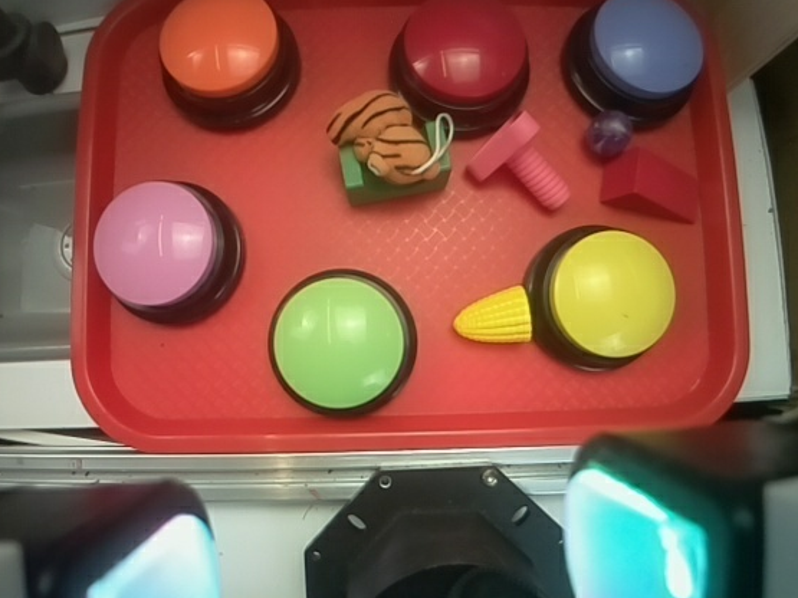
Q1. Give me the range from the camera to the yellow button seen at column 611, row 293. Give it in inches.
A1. Approximately 10.1 in

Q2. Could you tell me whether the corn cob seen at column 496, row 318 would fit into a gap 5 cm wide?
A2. Yes

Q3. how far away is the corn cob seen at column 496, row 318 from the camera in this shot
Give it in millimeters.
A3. Approximately 268 mm

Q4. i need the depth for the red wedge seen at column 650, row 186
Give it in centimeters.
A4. Approximately 28.1 cm

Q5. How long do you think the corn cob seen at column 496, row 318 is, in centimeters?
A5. Approximately 4.0 cm

